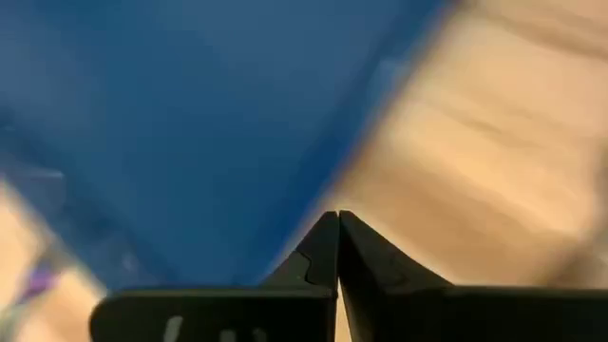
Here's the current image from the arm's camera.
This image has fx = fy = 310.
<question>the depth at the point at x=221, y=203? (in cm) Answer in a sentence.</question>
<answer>The distance from the camera to the point at x=221, y=203 is 17.7 cm.</answer>
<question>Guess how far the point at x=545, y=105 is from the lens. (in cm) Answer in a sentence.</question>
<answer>Relative to the camera, the point at x=545, y=105 sits at a depth of 13.2 cm.</answer>
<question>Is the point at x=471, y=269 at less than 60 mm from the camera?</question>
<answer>no</answer>
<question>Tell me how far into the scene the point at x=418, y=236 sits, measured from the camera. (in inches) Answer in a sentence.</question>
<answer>Measured from the camera, the point at x=418, y=236 is 5.9 in away.</answer>
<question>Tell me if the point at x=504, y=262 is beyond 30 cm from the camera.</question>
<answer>no</answer>
